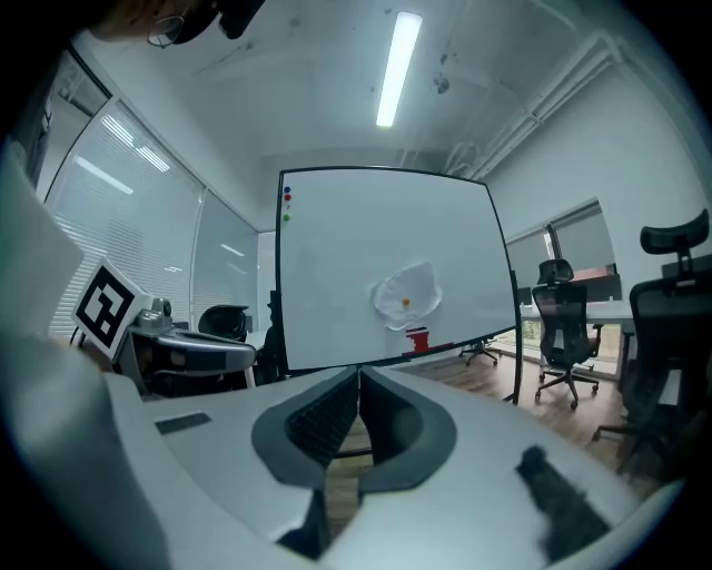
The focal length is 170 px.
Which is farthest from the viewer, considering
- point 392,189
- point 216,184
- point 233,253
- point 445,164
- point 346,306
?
point 445,164

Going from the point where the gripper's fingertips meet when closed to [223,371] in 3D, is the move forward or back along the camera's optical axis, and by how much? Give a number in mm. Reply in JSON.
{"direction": "forward", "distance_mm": 21}

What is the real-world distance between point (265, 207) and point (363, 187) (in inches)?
111.42

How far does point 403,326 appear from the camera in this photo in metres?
0.66

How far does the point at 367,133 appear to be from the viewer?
2.01 metres

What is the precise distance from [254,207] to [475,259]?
3.39 metres

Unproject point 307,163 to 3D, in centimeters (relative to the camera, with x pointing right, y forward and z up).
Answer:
(-89.5, 248.7, 211.0)

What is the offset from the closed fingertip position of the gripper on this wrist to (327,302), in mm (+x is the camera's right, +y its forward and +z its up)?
(-114, 532, -18)

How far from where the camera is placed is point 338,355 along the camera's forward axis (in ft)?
2.02

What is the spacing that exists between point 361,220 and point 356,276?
0.24 meters

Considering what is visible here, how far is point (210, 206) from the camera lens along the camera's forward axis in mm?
1548

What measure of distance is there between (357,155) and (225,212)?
224.2 cm

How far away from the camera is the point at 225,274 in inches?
74.99

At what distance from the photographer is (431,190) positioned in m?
0.76

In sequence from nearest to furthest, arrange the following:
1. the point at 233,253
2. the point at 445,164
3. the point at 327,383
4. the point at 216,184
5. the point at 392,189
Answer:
the point at 327,383 < the point at 392,189 < the point at 216,184 < the point at 233,253 < the point at 445,164

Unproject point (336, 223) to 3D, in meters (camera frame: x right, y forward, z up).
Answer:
(-0.095, 0.681, 0.257)

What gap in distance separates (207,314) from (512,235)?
11.730 feet

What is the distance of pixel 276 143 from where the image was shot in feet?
6.51

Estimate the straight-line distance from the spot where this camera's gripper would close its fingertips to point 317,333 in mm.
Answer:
552

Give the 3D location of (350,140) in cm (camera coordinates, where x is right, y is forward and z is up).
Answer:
(-12.3, 213.7, 222.5)

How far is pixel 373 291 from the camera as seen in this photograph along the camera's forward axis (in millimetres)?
663

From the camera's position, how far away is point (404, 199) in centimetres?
73.4

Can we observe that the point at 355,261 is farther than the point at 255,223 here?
No

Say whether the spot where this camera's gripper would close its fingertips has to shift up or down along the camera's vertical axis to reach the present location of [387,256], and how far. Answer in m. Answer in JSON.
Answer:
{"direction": "up", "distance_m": 0.167}

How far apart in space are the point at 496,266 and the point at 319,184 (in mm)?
997

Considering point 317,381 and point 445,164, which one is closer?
point 317,381

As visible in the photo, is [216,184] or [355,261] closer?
[355,261]
